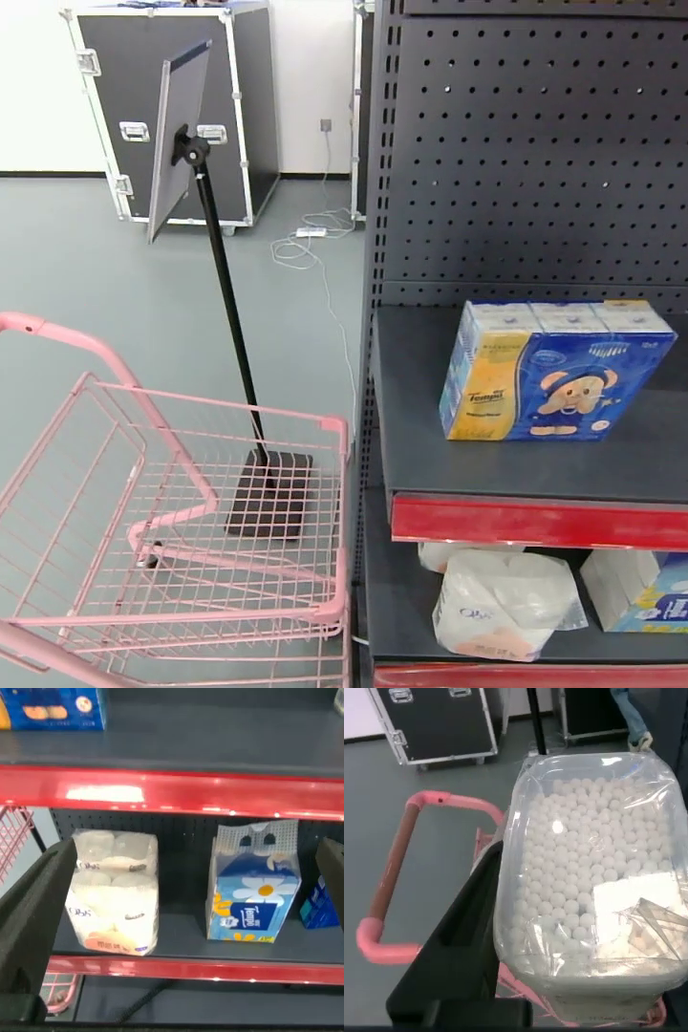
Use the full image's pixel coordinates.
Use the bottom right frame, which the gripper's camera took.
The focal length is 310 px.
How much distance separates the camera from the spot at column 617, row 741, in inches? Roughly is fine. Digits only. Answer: 96
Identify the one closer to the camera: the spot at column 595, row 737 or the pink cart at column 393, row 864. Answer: pink cart at column 393, row 864
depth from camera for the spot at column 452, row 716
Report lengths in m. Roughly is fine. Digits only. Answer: 2.35
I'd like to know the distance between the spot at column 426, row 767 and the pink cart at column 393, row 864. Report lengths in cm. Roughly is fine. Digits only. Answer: 226
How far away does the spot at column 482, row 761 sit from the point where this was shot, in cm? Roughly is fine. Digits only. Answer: 261
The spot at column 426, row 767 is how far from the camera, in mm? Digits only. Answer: 2673
